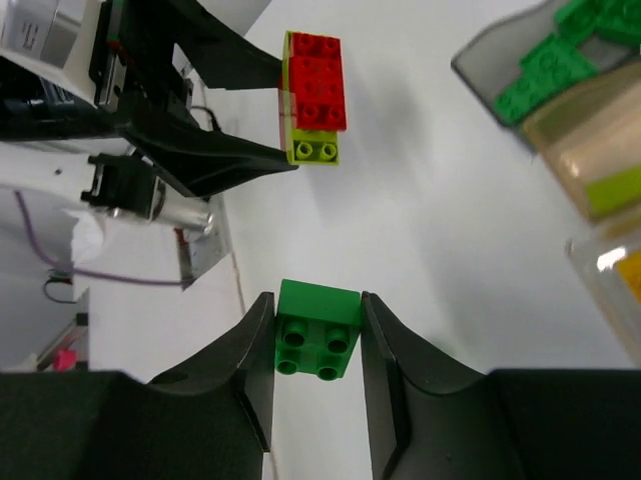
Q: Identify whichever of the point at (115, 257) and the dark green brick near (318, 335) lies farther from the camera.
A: The point at (115, 257)
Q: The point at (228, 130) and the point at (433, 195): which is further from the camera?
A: The point at (228, 130)
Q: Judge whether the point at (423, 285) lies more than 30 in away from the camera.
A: Nope
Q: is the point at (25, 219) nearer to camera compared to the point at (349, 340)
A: Nope
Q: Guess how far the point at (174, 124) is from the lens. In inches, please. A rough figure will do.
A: 9 in
